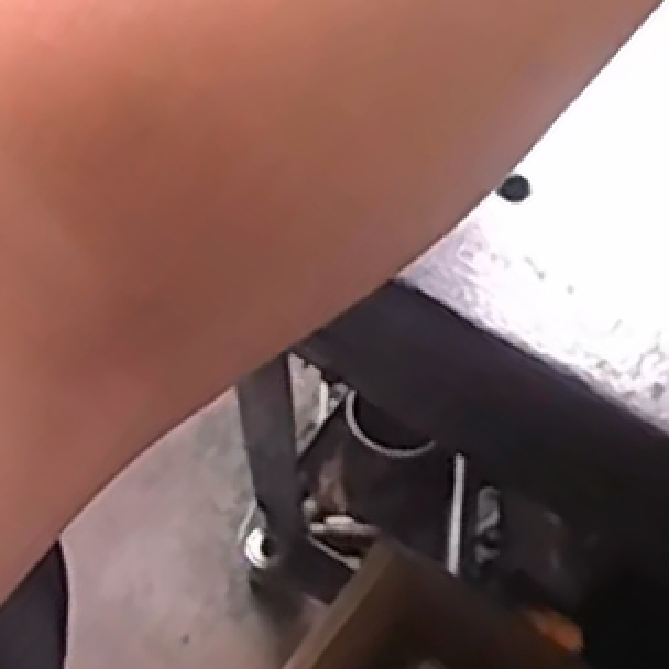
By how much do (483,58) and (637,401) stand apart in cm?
29.6

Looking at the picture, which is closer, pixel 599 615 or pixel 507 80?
pixel 507 80

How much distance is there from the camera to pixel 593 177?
0.57 m

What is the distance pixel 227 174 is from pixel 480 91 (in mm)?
57

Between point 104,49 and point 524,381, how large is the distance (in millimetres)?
709

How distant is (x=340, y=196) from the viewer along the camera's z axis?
24.5cm

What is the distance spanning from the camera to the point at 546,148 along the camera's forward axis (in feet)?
1.89

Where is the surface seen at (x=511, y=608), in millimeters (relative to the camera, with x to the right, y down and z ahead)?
(119, 184, 893)

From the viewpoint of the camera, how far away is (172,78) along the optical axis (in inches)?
8.41

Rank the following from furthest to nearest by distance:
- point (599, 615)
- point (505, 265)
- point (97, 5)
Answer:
point (599, 615) > point (505, 265) > point (97, 5)

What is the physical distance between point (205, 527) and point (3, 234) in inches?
30.84

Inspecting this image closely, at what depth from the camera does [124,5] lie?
0.21m

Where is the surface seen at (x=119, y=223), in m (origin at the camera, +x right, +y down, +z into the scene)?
(-0.035, -0.018, 0.218)

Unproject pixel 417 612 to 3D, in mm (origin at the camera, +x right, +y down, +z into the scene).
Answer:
(55, 187, 889)

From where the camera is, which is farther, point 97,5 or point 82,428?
point 82,428

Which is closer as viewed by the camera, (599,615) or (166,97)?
(166,97)

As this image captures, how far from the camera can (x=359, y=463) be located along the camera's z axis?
3.139ft

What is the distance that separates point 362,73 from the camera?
229mm

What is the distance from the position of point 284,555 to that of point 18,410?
28.69 inches

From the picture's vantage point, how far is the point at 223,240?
0.23 metres

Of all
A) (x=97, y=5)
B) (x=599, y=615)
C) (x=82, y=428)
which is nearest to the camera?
(x=97, y=5)

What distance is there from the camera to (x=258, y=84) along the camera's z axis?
219 millimetres

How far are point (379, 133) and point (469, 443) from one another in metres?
0.68
